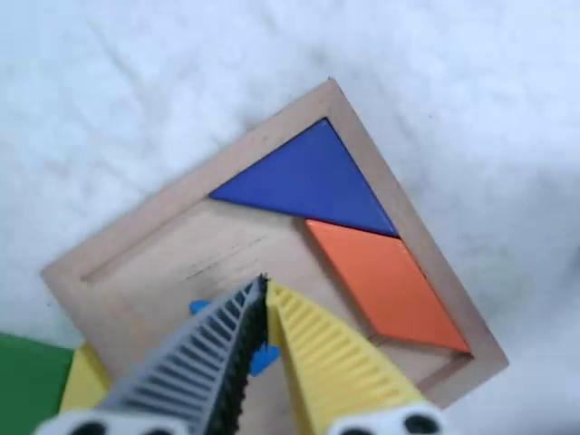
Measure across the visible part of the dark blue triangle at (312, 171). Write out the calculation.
True span ≈ 3.4 cm
Edges: (303, 217), (323, 118)
Span in pixels = √((323 − 303)² + (217 − 118)²) = 101 px
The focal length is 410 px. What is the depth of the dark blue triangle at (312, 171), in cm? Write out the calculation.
Depth = focal length × true span / span in pixels = 410 × 3.4 / 101 = 13.8 cm
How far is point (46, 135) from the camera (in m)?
0.143
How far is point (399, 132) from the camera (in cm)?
14.9
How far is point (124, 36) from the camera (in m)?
0.142
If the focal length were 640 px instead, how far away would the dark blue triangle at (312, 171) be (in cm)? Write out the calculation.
Depth = focal length × true span / span in pixels = 640 × 3.4 / 101 = 21.5 cm
